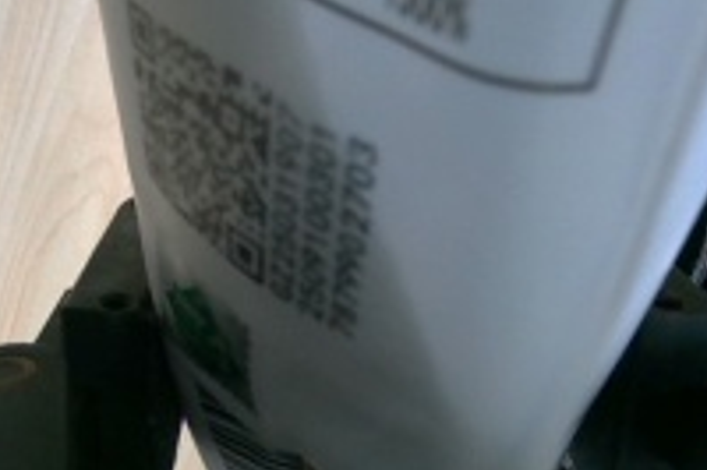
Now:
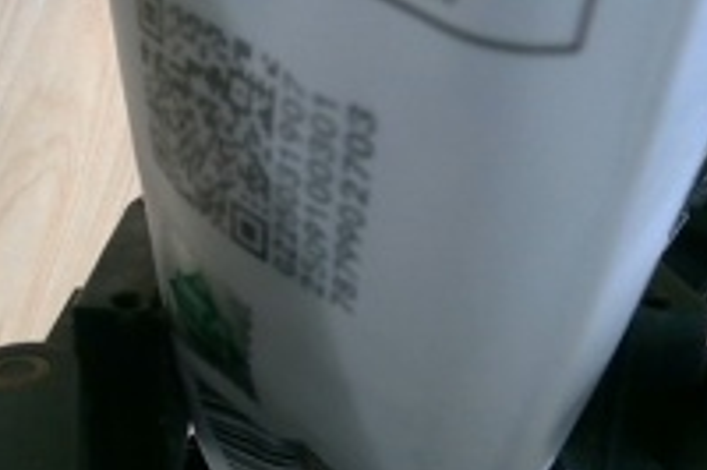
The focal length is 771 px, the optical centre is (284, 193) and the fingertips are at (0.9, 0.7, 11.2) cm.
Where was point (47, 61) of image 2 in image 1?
[86, 82]
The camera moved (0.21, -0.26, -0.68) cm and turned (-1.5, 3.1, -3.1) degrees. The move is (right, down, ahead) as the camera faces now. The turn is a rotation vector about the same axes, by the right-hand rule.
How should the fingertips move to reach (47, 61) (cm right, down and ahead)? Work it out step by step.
Match in image 1: (86, 82)
Lens distortion: small
Corrected for the turn = (86, 82) rotated by (1.5, -3.1, 3.1) degrees = (47, 48)
Parallax in y = 48 - 61 = -13 px
Pixels from centre = 48 - 193 = -145 px
Depth = (focal length * move down - pixels from centre * move ahead) / parallax = (771 * (-0.26) - (-145) * (-0.68)) / (-13) = (-200.46 - 98.6) / (-13) = -299.06 / (-13) = 23.0 cm
Right of the camera = (x - centre x) * depth / focal length = (47 - 284) * 23.0 / 771 = -7.1 cm
Down from the camera = (y - centre y) * depth / focal length = (61 - 193) * 23.0 / 771 = -3.9 cm
Offset = (right, down, depth) - fingertips = (-7.1, -3.9, 23.0) - (0.9, 0.7, 11.2) = (-8.0, -4.6, 11.8) cm
Is that point where the fingertips would close? no
